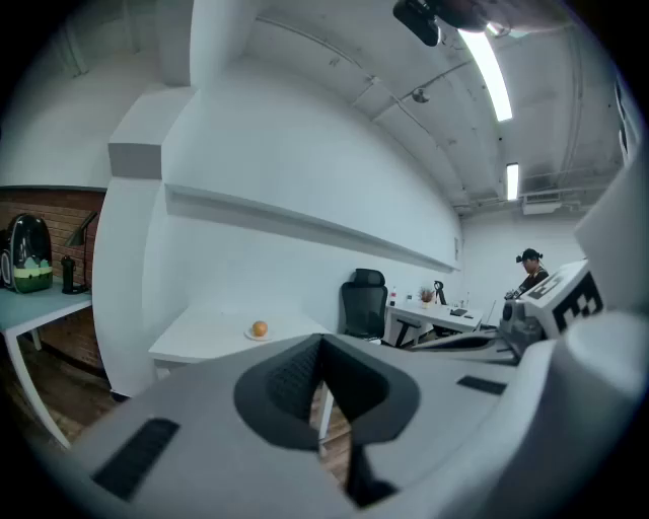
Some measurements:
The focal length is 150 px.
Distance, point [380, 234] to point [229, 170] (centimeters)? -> 138 cm
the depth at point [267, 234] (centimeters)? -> 106 cm
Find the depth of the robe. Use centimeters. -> I'd need a view that shows the robe, and this one doesn't.
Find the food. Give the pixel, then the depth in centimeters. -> [260, 328], 61 cm
